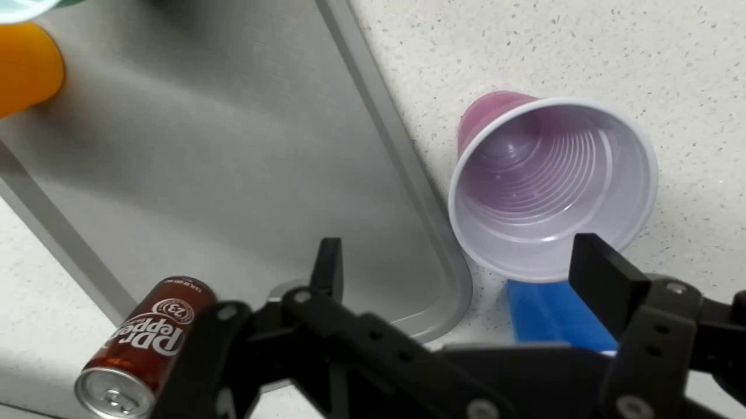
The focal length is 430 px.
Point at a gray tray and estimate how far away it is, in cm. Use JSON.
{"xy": [213, 152], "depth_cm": 31.7}
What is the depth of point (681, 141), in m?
0.296
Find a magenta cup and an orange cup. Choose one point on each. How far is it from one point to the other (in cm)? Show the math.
Magenta cup: pixel (555, 179), depth ≈ 26.5 cm
Orange cup: pixel (32, 67), depth ≈ 27.0 cm
Gap in the image plane ≈ 33.8 cm
Depth gap = 27.0 − 26.5 = 0.5 cm
Straight-line distance = √(gap in the image plane² + depth gap²) = √(33.8² + 0.5²) = 33.8 cm
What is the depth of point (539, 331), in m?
0.277
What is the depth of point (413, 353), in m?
0.084
